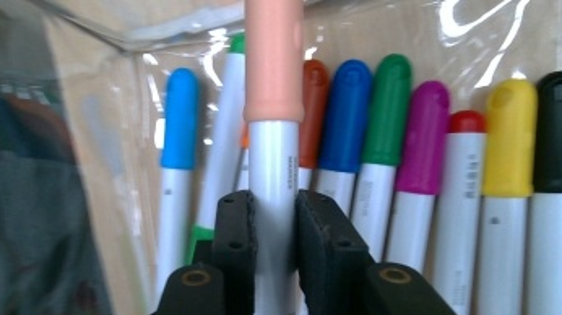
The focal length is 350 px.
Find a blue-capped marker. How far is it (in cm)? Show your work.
Position in the image: (177, 159)
Opposite edges: (162, 186), (191, 189)
Size in pixels = √((191 - 162)² + (189 - 186)²) = 29 px
True size ≈ 1.4 cm
Distance from the camera = focal length · true size / size in pixels = 350 · 1.4 / 29 = 16.9 cm
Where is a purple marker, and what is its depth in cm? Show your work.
Position in the image: (419, 172)
Opposite edges: (398, 170), (440, 178)
Size in pixels = √((440 - 398)² + (178 - 170)²) = 43 px
True size ≈ 1.7 cm
Distance from the camera = focal length · true size / size in pixels = 350 · 1.7 / 43 = 13.8 cm
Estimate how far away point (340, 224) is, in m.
0.087
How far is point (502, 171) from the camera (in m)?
0.139
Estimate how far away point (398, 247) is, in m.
0.150
